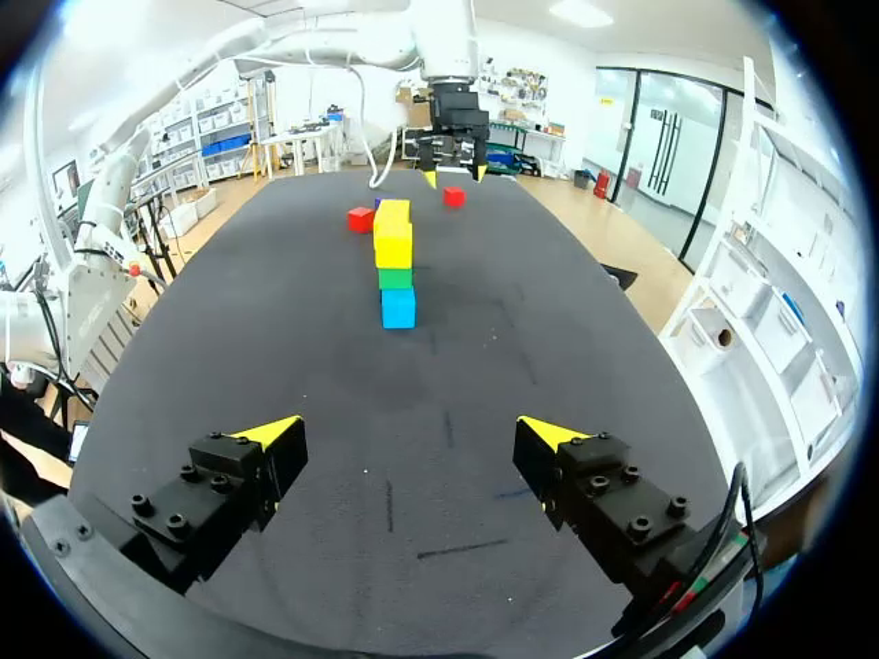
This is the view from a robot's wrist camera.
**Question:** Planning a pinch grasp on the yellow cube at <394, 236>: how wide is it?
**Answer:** ~3 cm

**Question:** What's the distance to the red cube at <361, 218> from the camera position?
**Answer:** ~41 cm

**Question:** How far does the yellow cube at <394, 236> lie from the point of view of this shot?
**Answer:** ~23 cm

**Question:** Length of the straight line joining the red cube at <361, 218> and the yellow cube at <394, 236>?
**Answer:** ~21 cm

